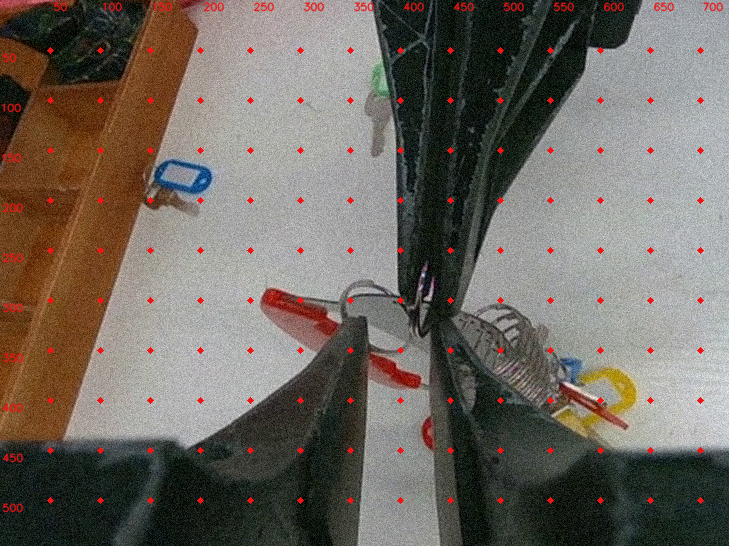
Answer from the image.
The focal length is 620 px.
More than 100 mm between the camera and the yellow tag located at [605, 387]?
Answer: Yep
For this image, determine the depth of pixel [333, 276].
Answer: Approx. 382 mm
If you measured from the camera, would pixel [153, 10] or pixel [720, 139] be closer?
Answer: Pixel [720, 139]
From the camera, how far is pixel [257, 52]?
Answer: Approx. 475 mm
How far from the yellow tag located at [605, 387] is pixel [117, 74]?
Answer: Approx. 398 mm
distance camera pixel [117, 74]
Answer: Approx. 461 mm
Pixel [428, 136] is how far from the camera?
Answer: Approx. 121 mm
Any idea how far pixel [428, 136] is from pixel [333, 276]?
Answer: Approx. 265 mm
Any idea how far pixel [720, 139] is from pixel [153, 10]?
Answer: Approx. 398 mm
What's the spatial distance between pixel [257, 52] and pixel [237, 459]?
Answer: Approx. 452 mm
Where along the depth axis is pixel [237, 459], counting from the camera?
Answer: Approx. 72 mm
